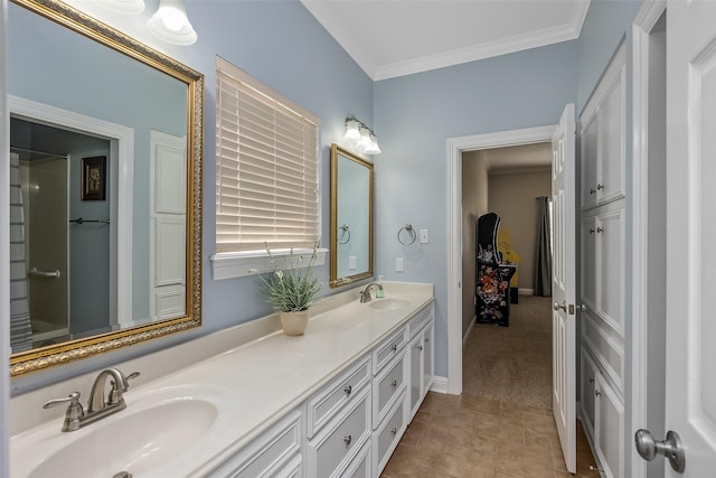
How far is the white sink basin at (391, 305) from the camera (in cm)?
264.3
